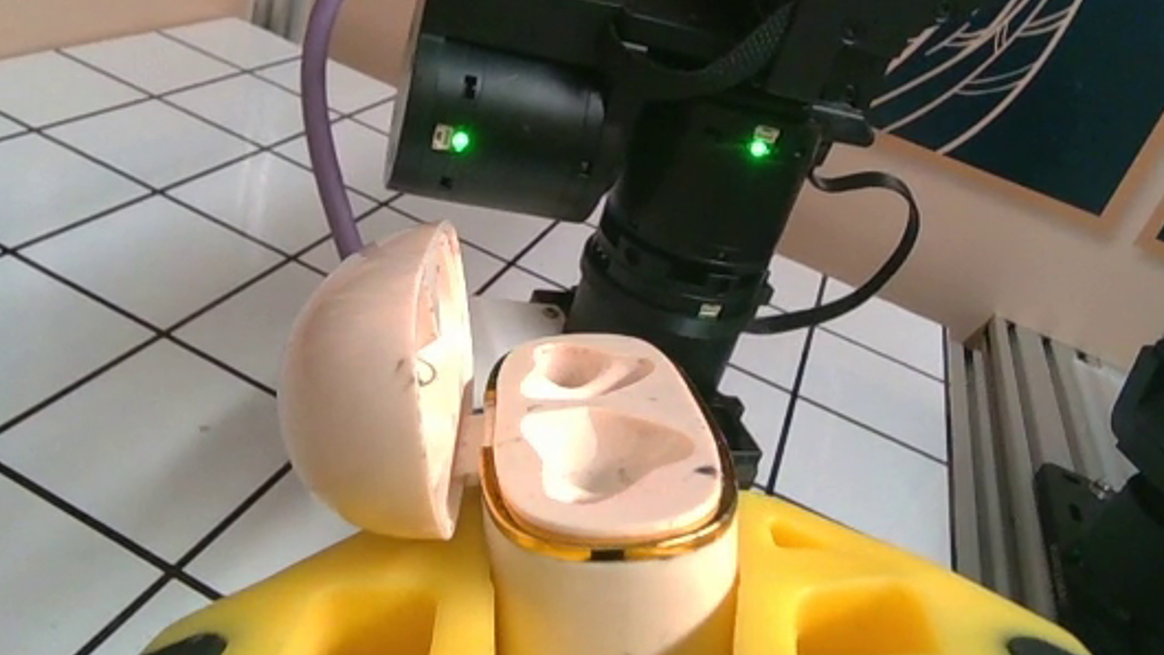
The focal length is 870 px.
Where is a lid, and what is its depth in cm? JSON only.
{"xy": [378, 363], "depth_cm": 7.4}
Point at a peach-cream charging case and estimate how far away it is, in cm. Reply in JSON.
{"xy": [594, 453], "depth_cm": 8.0}
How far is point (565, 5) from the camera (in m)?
0.226
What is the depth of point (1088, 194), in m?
0.683
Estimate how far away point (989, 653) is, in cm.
6.2
